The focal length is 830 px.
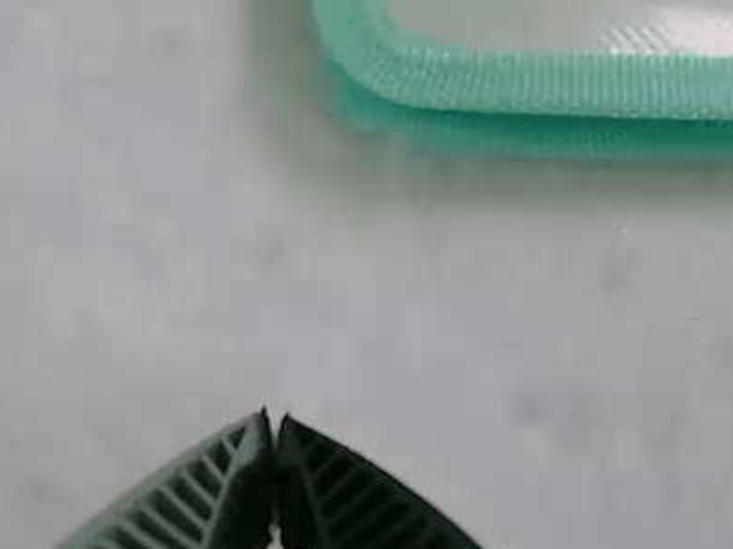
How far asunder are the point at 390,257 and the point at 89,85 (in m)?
0.08

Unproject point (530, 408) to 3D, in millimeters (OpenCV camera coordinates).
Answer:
(34, 28, 176)

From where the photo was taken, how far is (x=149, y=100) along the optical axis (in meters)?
0.18

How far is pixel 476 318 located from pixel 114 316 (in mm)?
77

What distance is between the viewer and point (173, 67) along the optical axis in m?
0.18

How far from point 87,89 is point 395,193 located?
0.240 feet

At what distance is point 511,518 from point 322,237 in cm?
7.1

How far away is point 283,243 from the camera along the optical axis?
0.18 metres

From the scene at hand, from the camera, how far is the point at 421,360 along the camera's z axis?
17.6 cm

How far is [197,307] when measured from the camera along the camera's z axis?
0.577 ft

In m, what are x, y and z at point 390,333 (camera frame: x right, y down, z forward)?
(0.005, 0.013, 0.179)

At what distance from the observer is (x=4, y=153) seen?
18.0 centimetres

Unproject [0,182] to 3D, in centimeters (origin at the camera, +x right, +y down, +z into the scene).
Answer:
(-8.0, -2.0, 17.9)

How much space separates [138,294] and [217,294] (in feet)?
0.06

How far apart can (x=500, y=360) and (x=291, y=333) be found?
45 millimetres

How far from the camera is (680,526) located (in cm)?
17.3

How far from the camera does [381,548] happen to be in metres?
0.10

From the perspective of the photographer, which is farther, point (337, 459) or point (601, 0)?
point (601, 0)

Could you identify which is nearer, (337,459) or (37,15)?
(337,459)

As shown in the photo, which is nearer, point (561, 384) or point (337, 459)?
point (337, 459)

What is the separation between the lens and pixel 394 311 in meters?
0.18
